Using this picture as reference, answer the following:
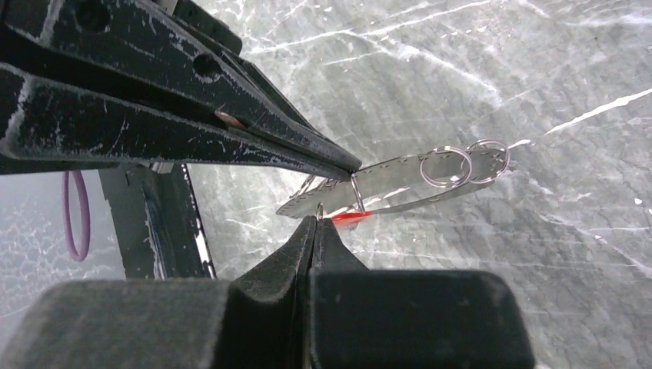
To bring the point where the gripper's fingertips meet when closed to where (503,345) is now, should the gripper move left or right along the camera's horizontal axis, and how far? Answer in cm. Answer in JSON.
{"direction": "right", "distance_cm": 2.1}

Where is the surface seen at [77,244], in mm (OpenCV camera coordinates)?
(-323, 78, 419)

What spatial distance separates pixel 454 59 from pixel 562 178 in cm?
12.8

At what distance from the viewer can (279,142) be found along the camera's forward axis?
0.13m

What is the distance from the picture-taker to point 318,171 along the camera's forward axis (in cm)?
14.5

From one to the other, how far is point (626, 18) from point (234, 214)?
0.37m

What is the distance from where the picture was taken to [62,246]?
428mm

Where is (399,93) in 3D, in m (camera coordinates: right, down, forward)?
(0.060, -0.080, 0.297)

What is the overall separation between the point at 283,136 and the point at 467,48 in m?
0.22

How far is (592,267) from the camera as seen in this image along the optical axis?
0.24 metres

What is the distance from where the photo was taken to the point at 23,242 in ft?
1.50

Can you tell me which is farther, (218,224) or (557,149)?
(218,224)

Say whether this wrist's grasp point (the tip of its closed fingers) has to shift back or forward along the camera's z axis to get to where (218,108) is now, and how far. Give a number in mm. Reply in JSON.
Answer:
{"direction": "back", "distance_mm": 35}

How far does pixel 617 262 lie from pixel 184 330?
11.81 inches

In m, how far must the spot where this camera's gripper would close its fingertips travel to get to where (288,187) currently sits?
0.18

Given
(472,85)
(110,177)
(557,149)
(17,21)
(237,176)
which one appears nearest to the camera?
(17,21)

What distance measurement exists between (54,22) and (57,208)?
18.76 inches

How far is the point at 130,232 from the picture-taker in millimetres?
386

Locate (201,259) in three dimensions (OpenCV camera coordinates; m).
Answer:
(-0.140, 0.082, 0.355)

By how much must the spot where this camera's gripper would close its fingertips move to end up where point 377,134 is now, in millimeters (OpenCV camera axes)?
(46, -63, 152)

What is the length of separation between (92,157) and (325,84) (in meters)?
0.25

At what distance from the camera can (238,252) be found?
13.42 inches

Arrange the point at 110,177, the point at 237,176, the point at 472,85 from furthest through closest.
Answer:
the point at 110,177 > the point at 237,176 > the point at 472,85

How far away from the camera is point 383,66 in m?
0.30

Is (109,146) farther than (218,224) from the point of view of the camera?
No

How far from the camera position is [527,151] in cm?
25.9
